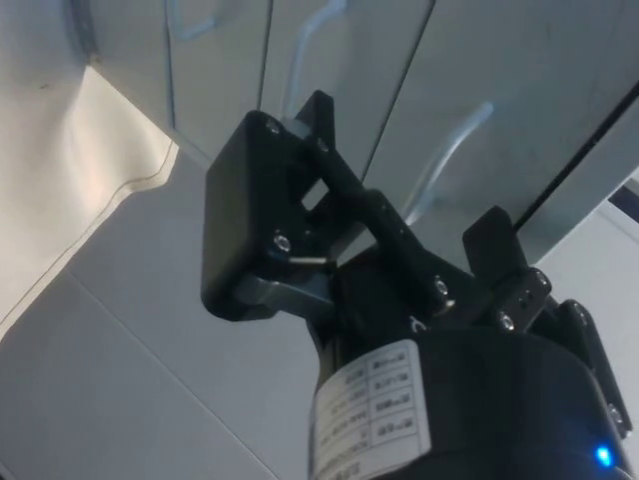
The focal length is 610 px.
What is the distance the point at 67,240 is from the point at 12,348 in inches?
33.47

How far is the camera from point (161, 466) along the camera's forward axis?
123.4cm

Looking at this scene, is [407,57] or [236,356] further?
[236,356]

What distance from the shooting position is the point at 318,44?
28.6 centimetres

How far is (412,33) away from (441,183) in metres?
0.071

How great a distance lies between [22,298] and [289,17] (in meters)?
0.472

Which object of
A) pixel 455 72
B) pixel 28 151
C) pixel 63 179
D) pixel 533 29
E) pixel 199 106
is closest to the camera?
pixel 533 29

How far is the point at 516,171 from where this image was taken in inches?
9.78

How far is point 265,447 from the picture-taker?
3.974 ft

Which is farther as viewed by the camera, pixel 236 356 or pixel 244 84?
pixel 236 356

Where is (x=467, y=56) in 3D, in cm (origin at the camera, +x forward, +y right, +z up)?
(23.2, 5.6, 7.4)

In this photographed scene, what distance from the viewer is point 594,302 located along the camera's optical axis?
3.747ft

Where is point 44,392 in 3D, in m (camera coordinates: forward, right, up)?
(1.295, -0.586, -0.300)

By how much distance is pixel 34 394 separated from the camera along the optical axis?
1.297m

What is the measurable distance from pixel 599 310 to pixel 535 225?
3.238 feet

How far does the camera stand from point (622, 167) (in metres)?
0.212

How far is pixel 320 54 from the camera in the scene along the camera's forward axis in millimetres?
288

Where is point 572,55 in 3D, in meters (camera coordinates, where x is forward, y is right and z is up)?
(0.204, 0.083, 0.065)

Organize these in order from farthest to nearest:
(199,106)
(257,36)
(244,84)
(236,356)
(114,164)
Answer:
1. (236,356)
2. (114,164)
3. (199,106)
4. (244,84)
5. (257,36)

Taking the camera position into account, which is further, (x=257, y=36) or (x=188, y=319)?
(x=188, y=319)

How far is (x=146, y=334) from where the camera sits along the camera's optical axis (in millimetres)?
1284

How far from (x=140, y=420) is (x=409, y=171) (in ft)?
3.663
